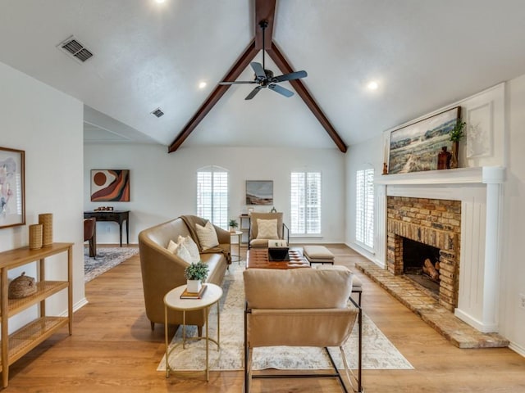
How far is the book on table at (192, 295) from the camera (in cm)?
237.7
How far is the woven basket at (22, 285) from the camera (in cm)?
243.3
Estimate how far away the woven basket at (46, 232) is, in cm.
281.2
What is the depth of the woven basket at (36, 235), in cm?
267.4
